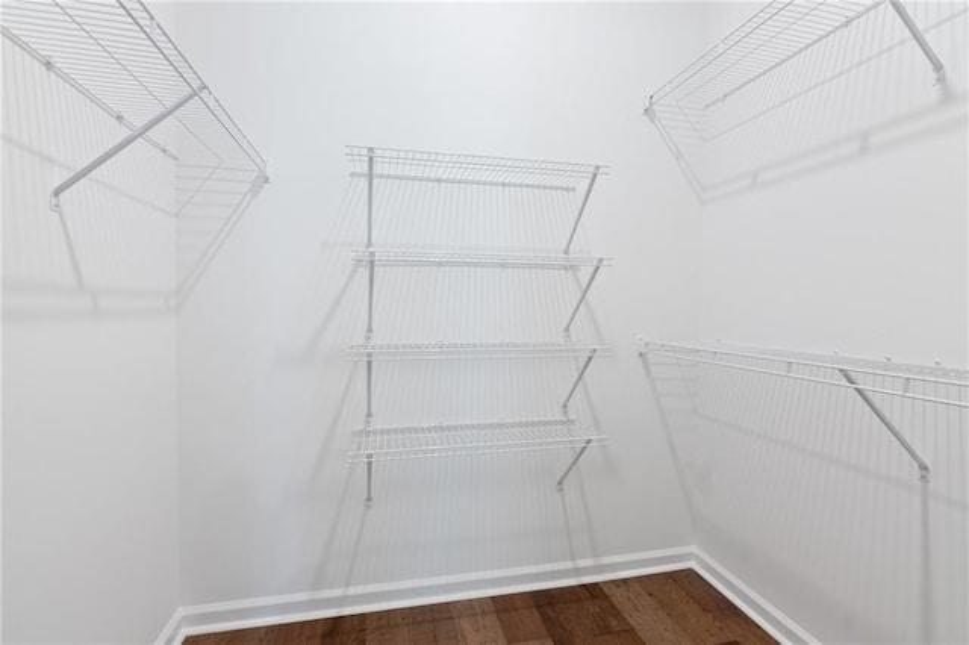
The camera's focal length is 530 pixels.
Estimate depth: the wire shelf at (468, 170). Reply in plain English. From where the picture was taken, the wire shelf at (468, 170) is about 65.7 in away.
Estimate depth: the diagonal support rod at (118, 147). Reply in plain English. From where the picture was taken, the diagonal support rod at (118, 147) is about 40.8 in away.
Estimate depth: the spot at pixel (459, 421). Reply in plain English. From where the picture was taken, the spot at pixel (459, 421) is about 66.2 in away.
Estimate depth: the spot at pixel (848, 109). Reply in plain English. From where the picture was taken, the spot at pixel (848, 109) is about 52.8 in away.
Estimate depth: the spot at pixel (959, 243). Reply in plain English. From where the picture was taken, the spot at pixel (959, 243) is about 44.9 in away.
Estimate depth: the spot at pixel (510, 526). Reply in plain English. From where the picture was taken, the spot at pixel (510, 526) is about 67.8 in away.
